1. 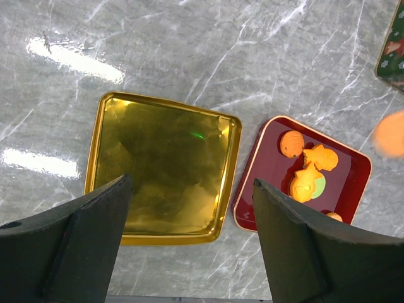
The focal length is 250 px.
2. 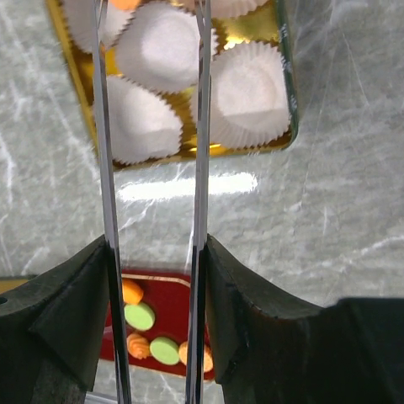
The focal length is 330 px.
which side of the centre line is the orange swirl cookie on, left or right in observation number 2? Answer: left
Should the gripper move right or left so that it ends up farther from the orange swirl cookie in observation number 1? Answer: left
